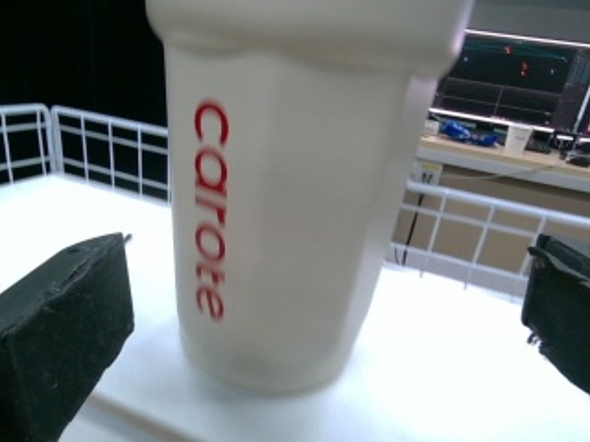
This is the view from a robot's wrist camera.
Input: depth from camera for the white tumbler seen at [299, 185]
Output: 10.0 cm
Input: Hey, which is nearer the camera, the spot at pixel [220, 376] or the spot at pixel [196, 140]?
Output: the spot at pixel [196, 140]
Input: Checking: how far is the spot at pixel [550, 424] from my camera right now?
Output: 14.2 cm
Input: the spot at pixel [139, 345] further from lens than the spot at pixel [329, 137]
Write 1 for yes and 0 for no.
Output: 1
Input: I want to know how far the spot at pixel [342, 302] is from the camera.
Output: 12.5 cm
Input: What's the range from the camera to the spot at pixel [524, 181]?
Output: 134.8 cm
